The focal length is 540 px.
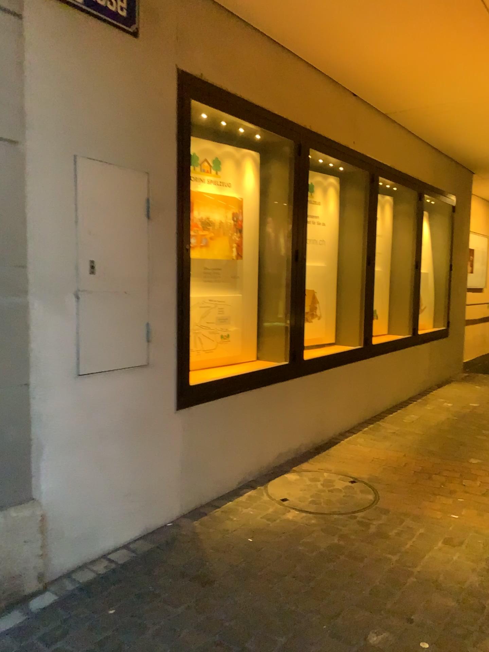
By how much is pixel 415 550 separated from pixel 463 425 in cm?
223

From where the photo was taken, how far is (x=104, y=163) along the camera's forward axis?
7.48 feet

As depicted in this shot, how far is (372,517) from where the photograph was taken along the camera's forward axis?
2773 millimetres

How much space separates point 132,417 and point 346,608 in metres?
1.19

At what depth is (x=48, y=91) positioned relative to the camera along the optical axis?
6.70ft

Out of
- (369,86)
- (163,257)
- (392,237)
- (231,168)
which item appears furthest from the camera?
(392,237)

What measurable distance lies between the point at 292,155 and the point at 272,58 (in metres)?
0.59

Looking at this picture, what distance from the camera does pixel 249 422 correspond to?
3299 millimetres

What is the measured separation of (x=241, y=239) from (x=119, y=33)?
5.11ft

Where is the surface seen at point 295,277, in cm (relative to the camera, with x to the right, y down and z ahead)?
(34, -27, 356)

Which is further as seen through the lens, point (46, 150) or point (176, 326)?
point (176, 326)

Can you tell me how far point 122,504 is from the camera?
248cm

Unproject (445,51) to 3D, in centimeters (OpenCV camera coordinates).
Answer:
(121, -161, 325)

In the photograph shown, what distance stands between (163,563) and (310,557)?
636mm

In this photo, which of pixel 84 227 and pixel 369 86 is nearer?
pixel 84 227

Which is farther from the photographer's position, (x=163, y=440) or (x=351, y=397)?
(x=351, y=397)

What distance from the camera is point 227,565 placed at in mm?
2285

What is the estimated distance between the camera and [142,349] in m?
2.54

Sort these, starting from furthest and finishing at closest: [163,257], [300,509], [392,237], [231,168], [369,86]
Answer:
[392,237]
[369,86]
[231,168]
[300,509]
[163,257]

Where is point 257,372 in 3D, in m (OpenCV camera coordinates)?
(0.09, 0.33, 3.35)

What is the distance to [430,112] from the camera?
442cm

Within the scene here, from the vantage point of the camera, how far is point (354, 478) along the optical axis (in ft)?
10.9

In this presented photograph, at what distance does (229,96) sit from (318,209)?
174 cm
